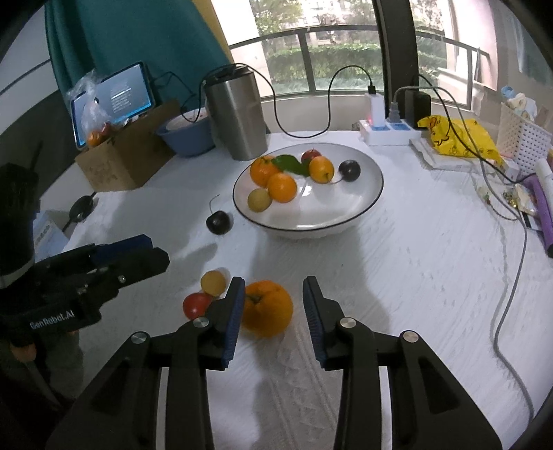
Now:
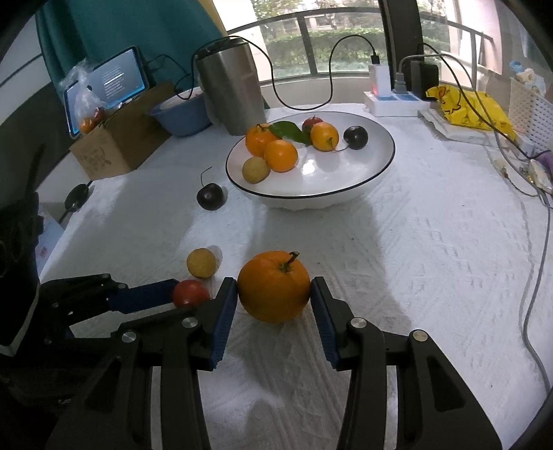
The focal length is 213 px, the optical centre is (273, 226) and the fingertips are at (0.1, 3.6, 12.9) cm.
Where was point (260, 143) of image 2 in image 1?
[263, 175]
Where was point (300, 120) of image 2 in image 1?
[300, 151]
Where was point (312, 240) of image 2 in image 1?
[308, 266]
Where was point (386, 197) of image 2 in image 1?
[373, 228]
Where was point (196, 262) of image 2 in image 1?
[209, 282]
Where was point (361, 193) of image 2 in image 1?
[352, 225]
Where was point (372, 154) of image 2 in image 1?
[363, 187]
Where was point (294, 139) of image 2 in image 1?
[294, 172]
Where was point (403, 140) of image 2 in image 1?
[393, 171]
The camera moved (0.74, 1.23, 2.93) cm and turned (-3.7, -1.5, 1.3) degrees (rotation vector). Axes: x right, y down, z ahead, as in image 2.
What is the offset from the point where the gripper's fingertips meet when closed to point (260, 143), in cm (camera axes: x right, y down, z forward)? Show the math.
Match in image 1: (263, 175)
Lens distortion: too large to triangulate
Estimated depth ≈ 22.6 cm
Right of the camera ≈ -1.5 cm
Down from the camera ≈ -9.2 cm
Offset = (right, down, depth) - fingertips = (-1.5, -9.2, 22.6) - (0.1, 3.6, 12.9) = (-1.6, -12.8, 9.7) cm
Between the fingers? no
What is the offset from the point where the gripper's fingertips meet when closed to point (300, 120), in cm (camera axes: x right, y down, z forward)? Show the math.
Match in image 1: (300, 151)
Lens distortion: too large to triangulate
Estimated depth ≈ 26.1 cm
Right of the camera ≈ 3.7 cm
Down from the camera ≈ -14.3 cm
Offset = (right, down, depth) - fingertips = (3.7, -14.3, 26.1) - (0.1, 3.6, 12.9) = (3.6, -17.9, 13.2) cm
Between the fingers? no
